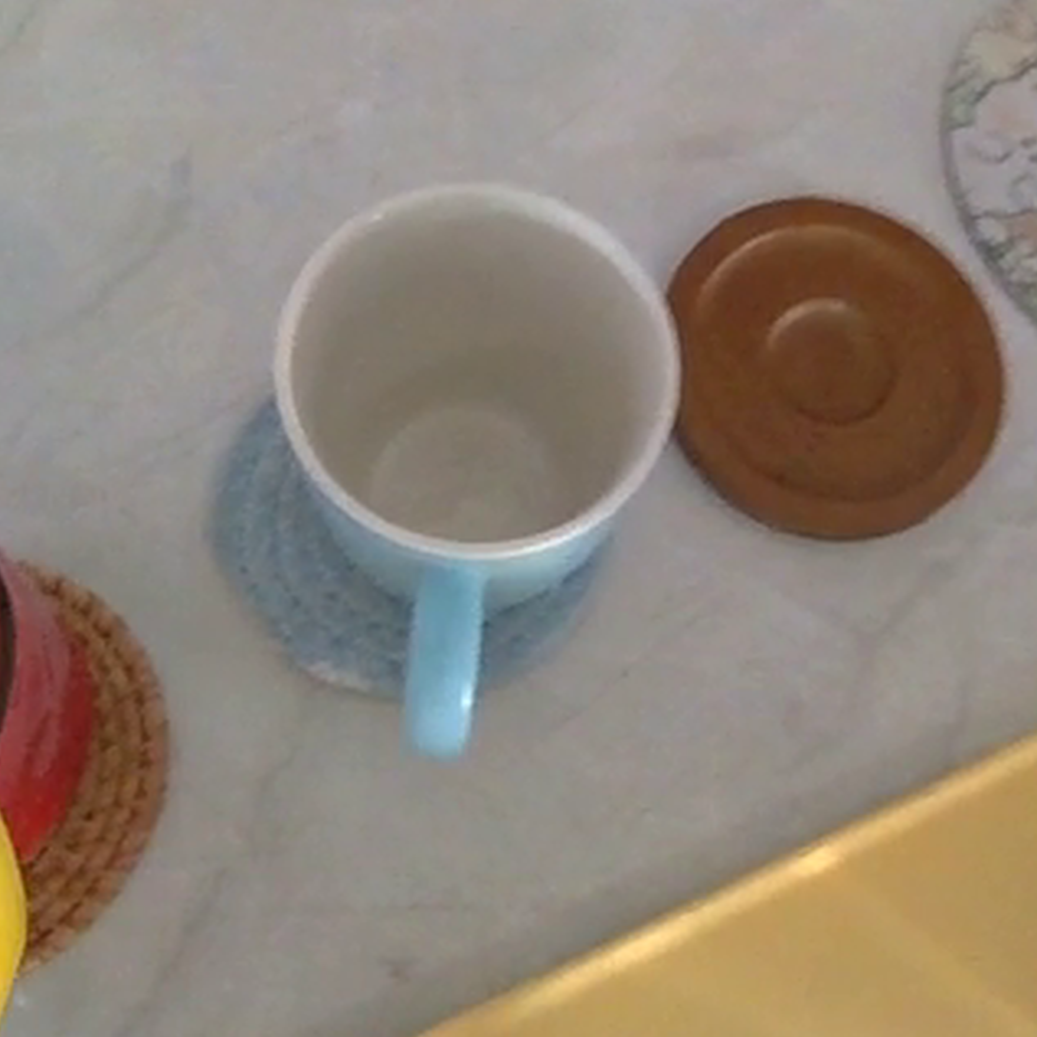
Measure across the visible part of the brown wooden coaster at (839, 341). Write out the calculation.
True size ≈ 10.8 cm
Opposite edges: (826, 202), (850, 538)
Size in the image = √((850 - 826)² + (538 - 202)²) = 337 px
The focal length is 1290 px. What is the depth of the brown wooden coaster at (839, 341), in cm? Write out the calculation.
Depth = focal length · true size / size in the image = 1290 · 10.8 / 337 = 41.3 cm
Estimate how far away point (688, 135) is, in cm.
42.4
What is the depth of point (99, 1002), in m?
0.305
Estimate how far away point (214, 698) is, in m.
0.335
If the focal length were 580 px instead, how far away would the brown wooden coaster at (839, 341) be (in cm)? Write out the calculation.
Depth = focal length · true size / size in the image = 580 · 10.8 / 337 = 18.6 cm
